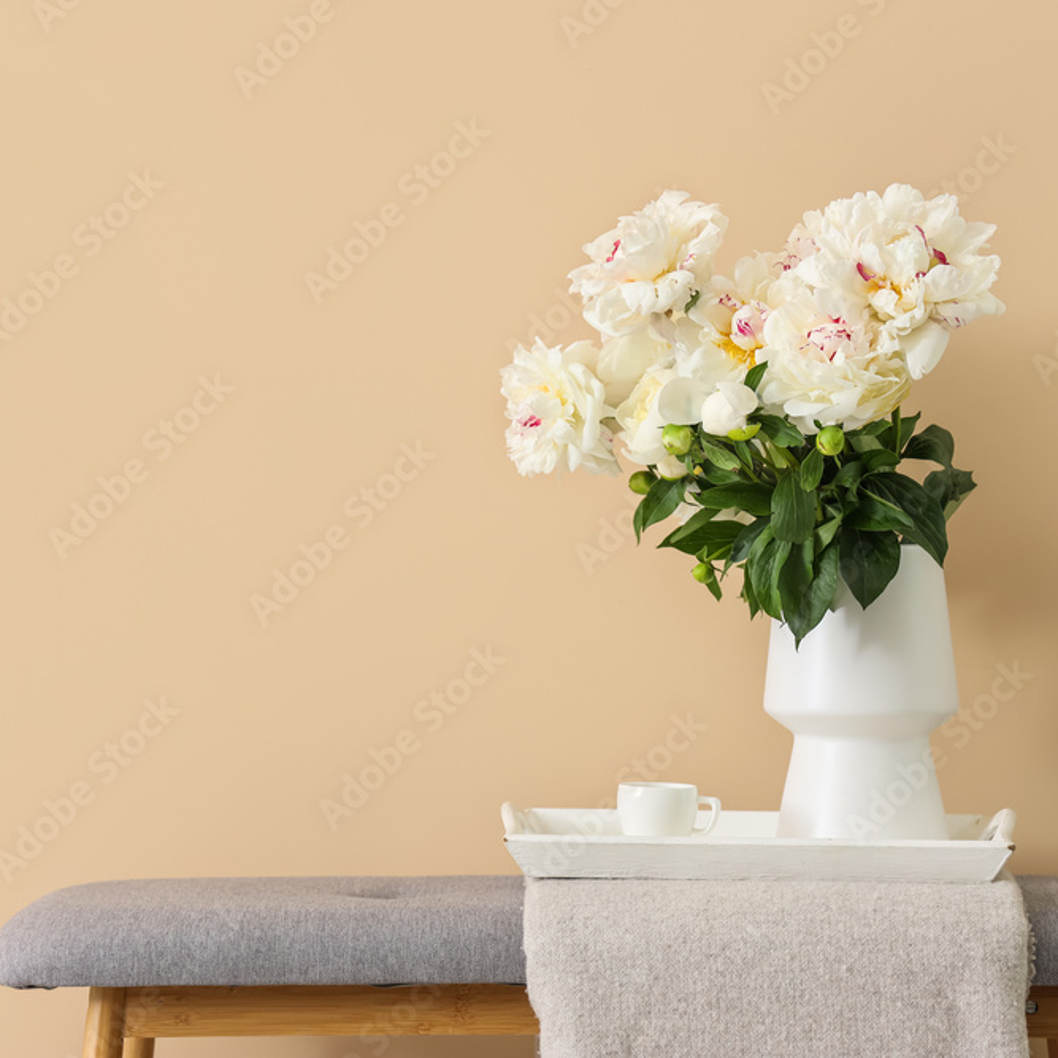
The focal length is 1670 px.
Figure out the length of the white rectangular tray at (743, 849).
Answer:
40cm
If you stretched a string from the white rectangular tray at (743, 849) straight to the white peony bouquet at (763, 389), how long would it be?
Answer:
38cm
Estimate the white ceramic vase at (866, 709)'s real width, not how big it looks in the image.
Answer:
16cm
